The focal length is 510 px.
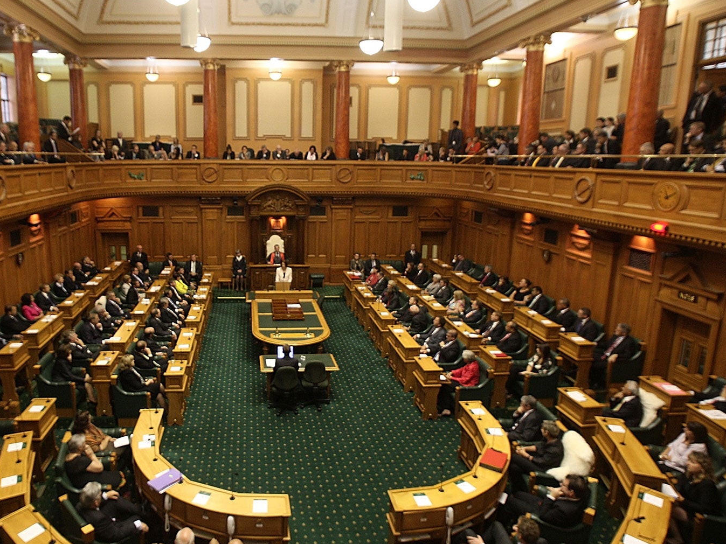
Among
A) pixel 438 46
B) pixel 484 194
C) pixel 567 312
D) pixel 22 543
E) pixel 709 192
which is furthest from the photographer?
pixel 438 46

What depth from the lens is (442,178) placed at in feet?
58.6

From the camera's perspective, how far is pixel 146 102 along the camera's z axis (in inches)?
797

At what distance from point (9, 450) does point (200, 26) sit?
15334 mm

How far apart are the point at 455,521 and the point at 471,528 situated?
0.38 m

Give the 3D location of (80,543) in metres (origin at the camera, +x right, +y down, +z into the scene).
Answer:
(-3.11, 2.97, 5.47)

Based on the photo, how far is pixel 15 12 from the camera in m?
11.8

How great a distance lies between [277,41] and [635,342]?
14.5 m

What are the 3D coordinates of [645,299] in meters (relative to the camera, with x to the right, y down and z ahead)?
(5.34, 0.50, 10.47)

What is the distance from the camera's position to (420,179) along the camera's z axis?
18.0 metres

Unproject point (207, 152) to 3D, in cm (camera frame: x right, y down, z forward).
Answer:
(-563, -432, 1785)

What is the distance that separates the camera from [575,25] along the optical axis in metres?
14.4

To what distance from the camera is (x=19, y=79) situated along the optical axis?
41.7 ft

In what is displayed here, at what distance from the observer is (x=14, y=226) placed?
37.3 ft

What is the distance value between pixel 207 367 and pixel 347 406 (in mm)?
3471

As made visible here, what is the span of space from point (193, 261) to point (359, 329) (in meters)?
6.48

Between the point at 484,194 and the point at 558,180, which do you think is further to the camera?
the point at 484,194

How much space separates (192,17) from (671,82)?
11574 mm

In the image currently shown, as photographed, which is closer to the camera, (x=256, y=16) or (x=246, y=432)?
(x=246, y=432)

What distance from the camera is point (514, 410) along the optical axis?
10040 millimetres

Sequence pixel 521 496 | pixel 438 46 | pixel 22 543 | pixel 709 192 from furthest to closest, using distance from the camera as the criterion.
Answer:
1. pixel 438 46
2. pixel 709 192
3. pixel 521 496
4. pixel 22 543

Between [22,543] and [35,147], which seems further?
[35,147]

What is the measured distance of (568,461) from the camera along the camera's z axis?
7.07 meters
